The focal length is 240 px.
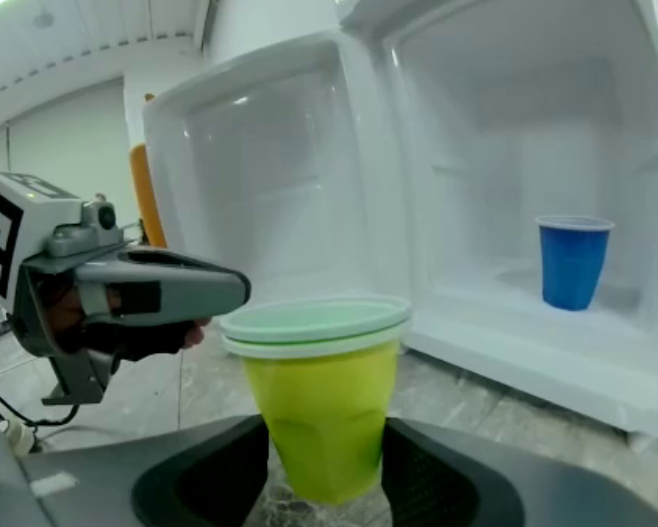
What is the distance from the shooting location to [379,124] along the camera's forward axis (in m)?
0.244

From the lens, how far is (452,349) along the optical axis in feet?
0.677

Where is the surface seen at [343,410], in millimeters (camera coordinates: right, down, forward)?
(5, 46, 65)

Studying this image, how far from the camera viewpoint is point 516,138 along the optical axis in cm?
27.3

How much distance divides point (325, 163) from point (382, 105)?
0.095 m

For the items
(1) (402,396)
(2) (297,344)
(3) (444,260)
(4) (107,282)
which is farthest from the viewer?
(3) (444,260)

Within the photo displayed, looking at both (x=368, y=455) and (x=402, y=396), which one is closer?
(x=368, y=455)

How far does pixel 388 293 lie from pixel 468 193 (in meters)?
0.187

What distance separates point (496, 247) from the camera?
31.9 cm

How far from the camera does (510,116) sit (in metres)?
0.271

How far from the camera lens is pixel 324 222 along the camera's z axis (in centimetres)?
30.8

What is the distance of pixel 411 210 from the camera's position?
25.9 cm

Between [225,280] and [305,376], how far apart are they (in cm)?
10.2

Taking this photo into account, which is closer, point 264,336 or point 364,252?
point 264,336

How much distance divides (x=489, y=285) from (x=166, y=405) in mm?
435

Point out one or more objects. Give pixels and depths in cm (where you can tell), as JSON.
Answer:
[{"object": "lime-green cup", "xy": [318, 397], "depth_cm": 6.4}, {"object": "open white fridge", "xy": [566, 351]}, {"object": "blue cup", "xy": [574, 263]}]

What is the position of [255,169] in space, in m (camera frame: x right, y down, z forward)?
(-0.096, -0.126, 0.303)

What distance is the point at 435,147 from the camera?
0.266 metres
